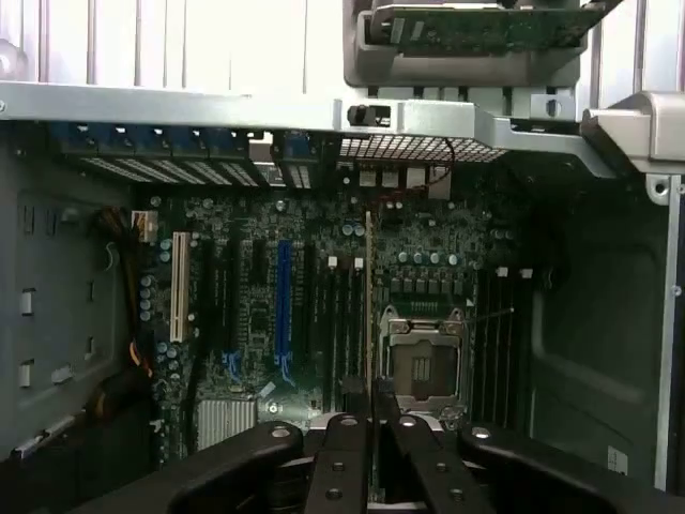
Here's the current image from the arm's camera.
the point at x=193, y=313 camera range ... 34.0 centimetres
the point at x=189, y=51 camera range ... 35.0 centimetres
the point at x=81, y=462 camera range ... 23.6 centimetres
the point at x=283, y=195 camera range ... 34.6 centimetres
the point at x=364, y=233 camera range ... 35.1 centimetres
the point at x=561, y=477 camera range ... 8.3 centimetres
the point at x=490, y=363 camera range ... 35.3 centimetres
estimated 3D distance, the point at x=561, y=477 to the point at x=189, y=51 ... 38.6 centimetres
